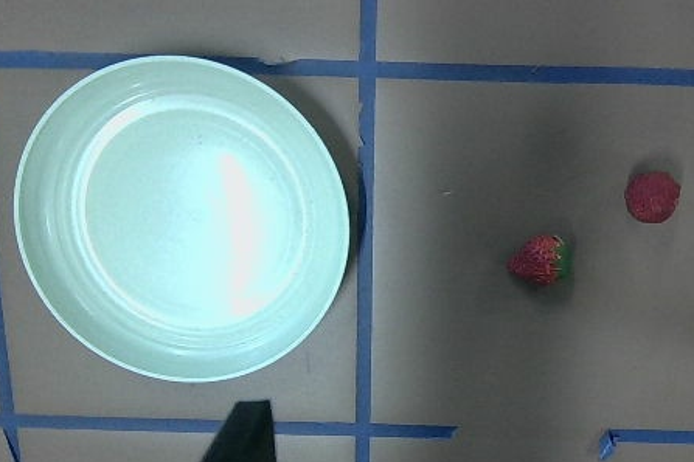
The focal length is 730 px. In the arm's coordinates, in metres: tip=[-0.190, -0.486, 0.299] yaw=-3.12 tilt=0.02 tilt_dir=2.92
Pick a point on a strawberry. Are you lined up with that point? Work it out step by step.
Strawberry: at (541, 262)
Spot straight below the gripper: (457, 206)
Offset right in the picture ≈ 0.048 m
Offset up in the picture ≈ -0.030 m
Picture right, in the arm's axes = (cos(yaw), sin(yaw)) = (cos(-3.12), sin(-3.12)) = (-1.000, -0.022)
Picture up, in the arm's axes = (-sin(yaw), cos(yaw)) = (0.022, -1.000)
Move = offset right * picture right + offset up * picture up = 0.048 * (-1.000, -0.022) + (-0.030) * (0.022, -1.000) = (-0.049, 0.029) m
Goal = tip + move = (-0.190, -0.486) + (-0.049, 0.029) = (-0.239, -0.457) m
Length of the move = sqrt((-0.049)^2 + 0.029^2) = 0.057 m
Lined up (within 0.02 m)? 0.057 >= 0.02, so no
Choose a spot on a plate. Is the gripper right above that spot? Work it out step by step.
Plate: at (182, 216)
Spot straight below the gripper: (457, 206)
Offset right in the picture ≈ -0.168 m
Offset up in the picture ≈ -0.002 m
Picture right, in the arm's axes = (cos(yaw), sin(yaw)) = (cos(-3.12), sin(-3.12)) = (-1.000, -0.022)
Picture up, in the arm's axes = (-sin(yaw), cos(yaw)) = (0.022, -1.000)
Move = offset right * picture right + offset up * picture up = -0.168 * (-1.000, -0.022) + (-0.002) * (0.022, -1.000) = (0.168, 0.006) m
Goal = tip + move = (-0.190, -0.486) + (0.168, 0.006) = (-0.022, -0.480) m
Length of the move = sqrt(0.168^2 + 0.006^2) = 0.168 m
Lined up (within 0.02 m)? 0.168 >= 0.02, so no
